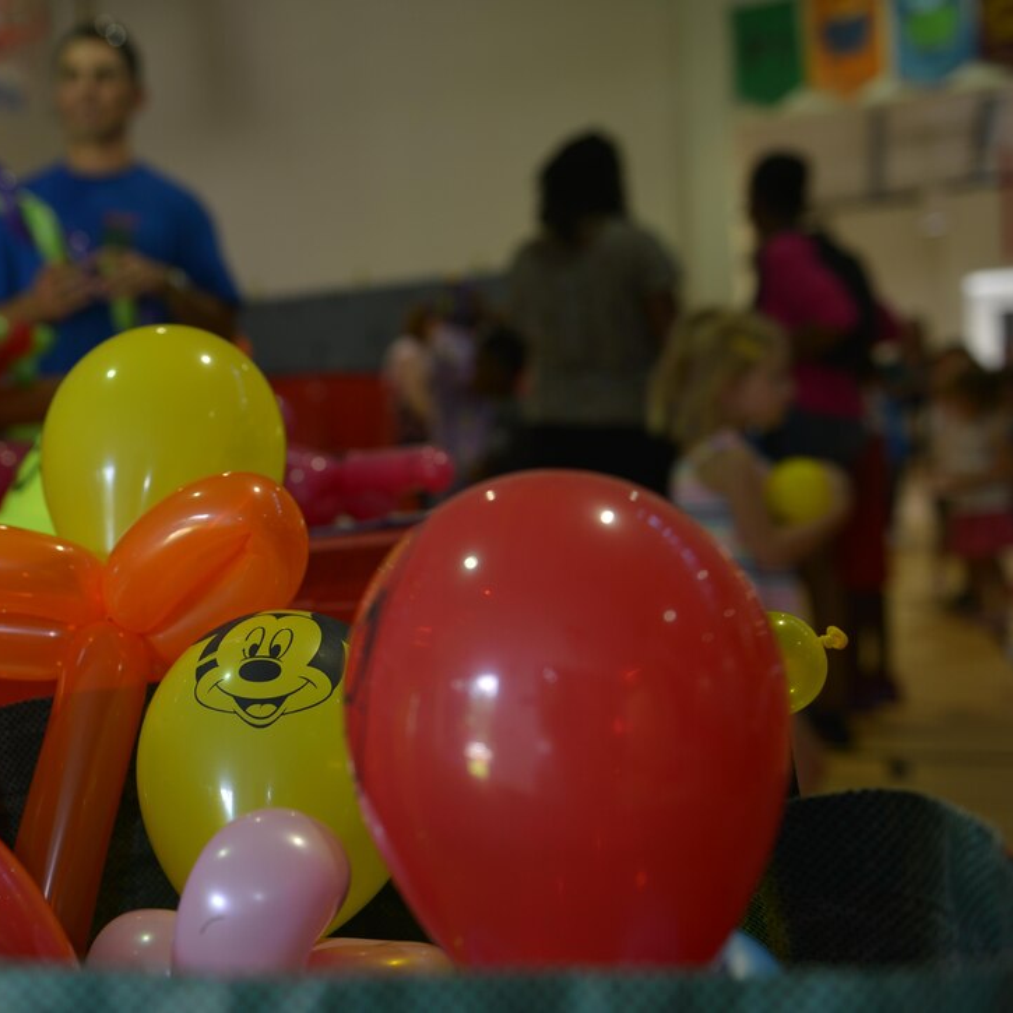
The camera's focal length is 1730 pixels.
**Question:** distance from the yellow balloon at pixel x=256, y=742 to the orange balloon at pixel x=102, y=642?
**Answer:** 14.1 centimetres

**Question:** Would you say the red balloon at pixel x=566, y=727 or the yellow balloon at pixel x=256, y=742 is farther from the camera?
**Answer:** The yellow balloon

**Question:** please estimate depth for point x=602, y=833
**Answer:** 78.1 centimetres

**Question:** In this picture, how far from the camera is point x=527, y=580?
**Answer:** 80.1 centimetres

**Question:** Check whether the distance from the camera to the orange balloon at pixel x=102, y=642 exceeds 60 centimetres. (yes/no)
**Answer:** Yes

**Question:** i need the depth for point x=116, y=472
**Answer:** 116.8 centimetres

